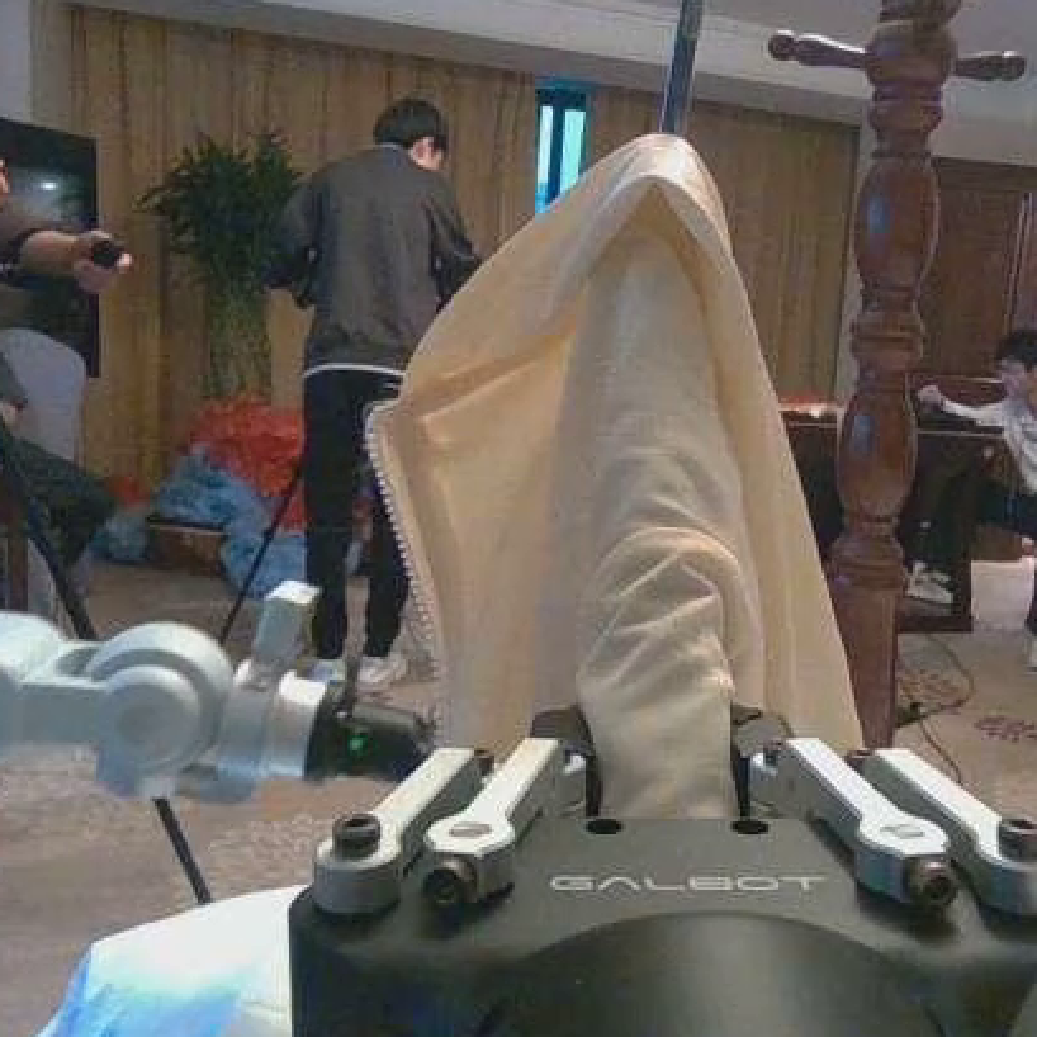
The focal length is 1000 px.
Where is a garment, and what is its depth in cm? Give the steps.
Pixel: (376, 229)
Edge pixels: (305, 290), (461, 229)
Size in the image = sqrt((461 - 305)**2 + (290 - 229)**2) = 168 px
True size ~ 46.3 cm
Distance from the camera = focal length * true size / size in the image = 1000 * 46.3 / 168 = 275.6 cm
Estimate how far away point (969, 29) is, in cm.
436.0
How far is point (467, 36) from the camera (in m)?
4.201
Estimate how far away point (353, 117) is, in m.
4.618
